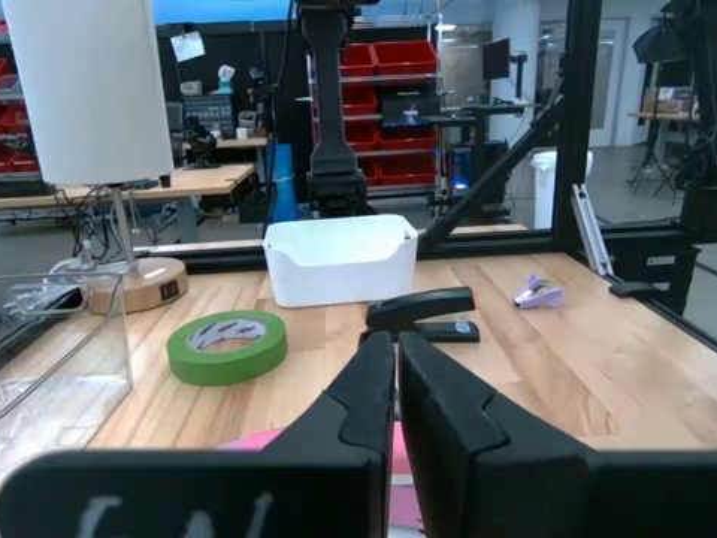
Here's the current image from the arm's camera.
which is bigger, the white bin at (330, 278) or the green tape, in real life? Answer: white bin
To head to the white bin at (330, 278), should the green tape move down or up in the image? Answer: up
In the picture, would the white bin at (330, 278) be moved right or left to get to the green tape? Answer: left
Compared with the lamp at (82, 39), which side is the green tape on in the image, left or right? Answer: right
